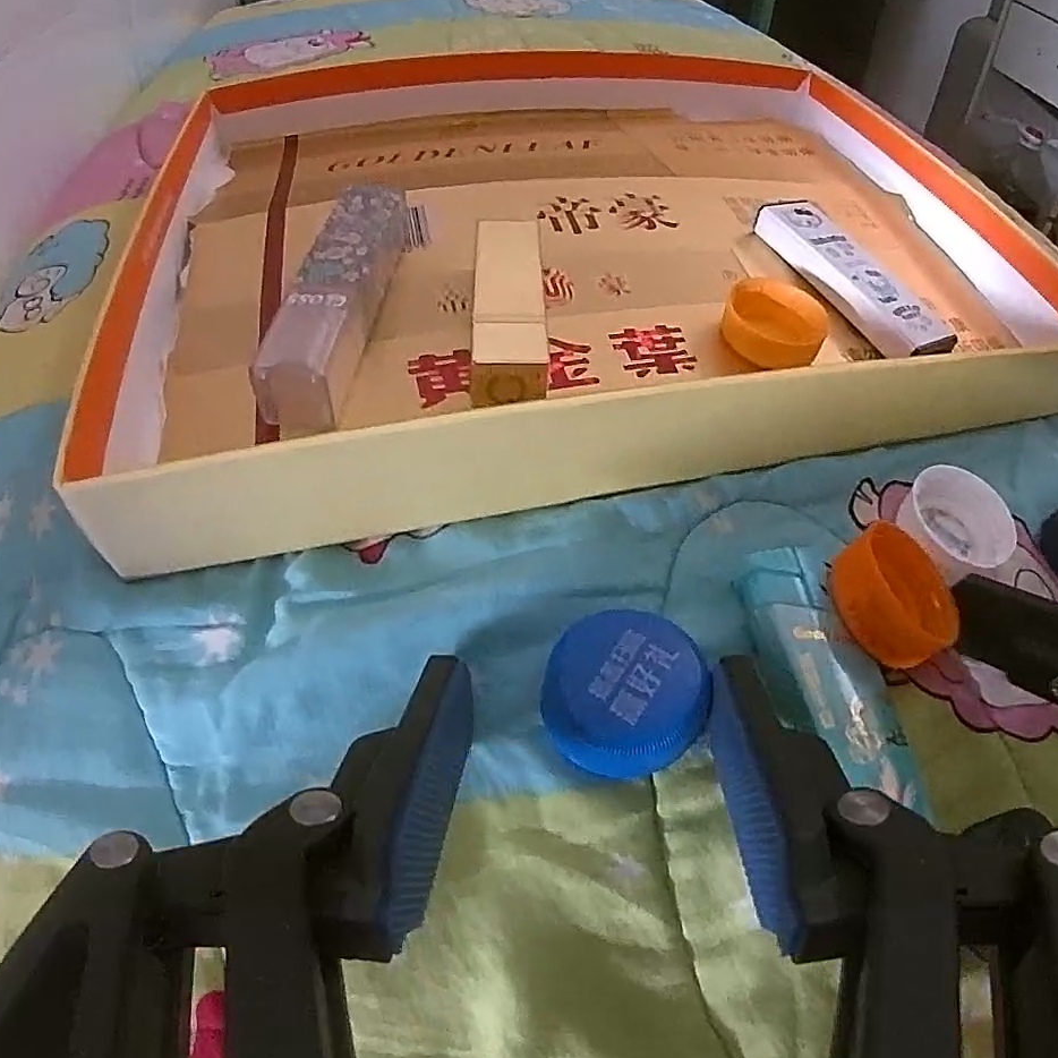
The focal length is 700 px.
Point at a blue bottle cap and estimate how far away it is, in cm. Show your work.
Position in the image: (625, 707)
Endpoints: (611, 779), (639, 610)
Size in pixels = √((639 − 611)² + (779 − 610)²) = 171 px
Real size ≈ 3.0 cm
Depth = focal length × real size ÷ size in pixels = 700 × 3.0 ÷ 171 = 12.3 cm
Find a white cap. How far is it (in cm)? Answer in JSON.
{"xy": [962, 514], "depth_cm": 15.9}
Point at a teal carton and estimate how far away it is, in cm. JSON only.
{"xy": [826, 679], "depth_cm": 12.2}
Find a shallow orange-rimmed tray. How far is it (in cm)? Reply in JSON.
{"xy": [600, 486], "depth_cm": 15.0}
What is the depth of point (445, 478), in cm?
13.1
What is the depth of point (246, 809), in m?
0.103
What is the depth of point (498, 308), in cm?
16.2
